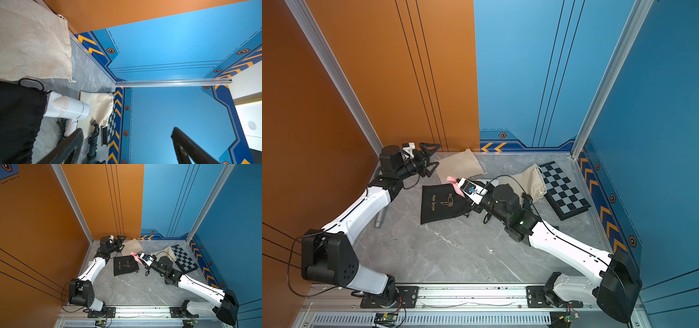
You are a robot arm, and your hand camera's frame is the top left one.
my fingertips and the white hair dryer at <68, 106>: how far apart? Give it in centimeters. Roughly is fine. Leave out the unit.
28
